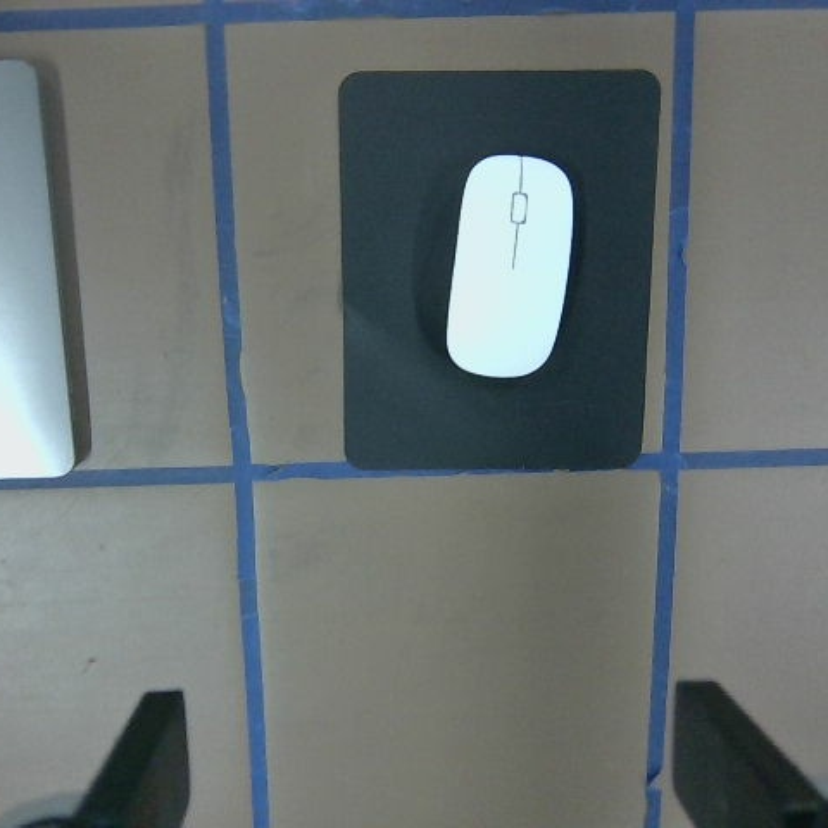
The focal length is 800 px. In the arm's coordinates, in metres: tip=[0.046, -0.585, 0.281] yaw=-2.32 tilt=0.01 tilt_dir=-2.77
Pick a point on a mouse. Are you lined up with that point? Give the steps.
Mouse: at (513, 245)
Going straight down, the gripper lands at: (385, 459)
Offset right in the image ≈ 0.066 m
Offset up in the image ≈ 0.112 m
Image right, in the arm's axes = (cos(yaw), sin(yaw)) = (cos(-2.32), sin(-2.32)) = (-0.681, -0.732)
Image up, in the arm's axes = (-sin(yaw), cos(yaw)) = (0.732, -0.681)
Move = offset right * image right + offset up * image up = 0.066 * (-0.681, -0.732) + 0.112 * (0.732, -0.681) = (0.037, -0.125) m
Target = tip + move = (0.046, -0.585) + (0.037, -0.125) = (0.083, -0.710) m
Length of the move = sqrt(0.037^2 + (-0.125)^2) = 0.130 m
Lined up (within 0.02 m)? 0.130 >= 0.02, so no
